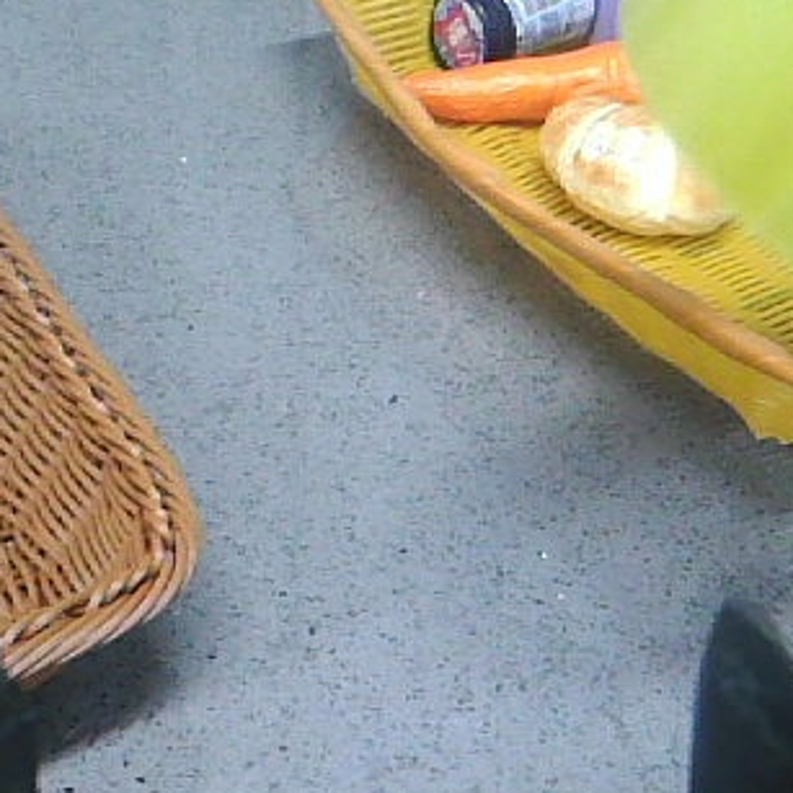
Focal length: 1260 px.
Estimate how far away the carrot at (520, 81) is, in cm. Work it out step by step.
True span: about 3.0 cm
Opposite edges: (517, 58), (527, 122)
Span in pixels = sqrt((527 - 517)^2 + (122 - 58)^2) = 65 px
Depth = focal length * true span / span in pixels = 1260 * 3.0 / 65 = 58.2 cm
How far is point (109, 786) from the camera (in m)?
0.36
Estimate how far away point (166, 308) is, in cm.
51.9
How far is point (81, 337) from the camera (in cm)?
39.9
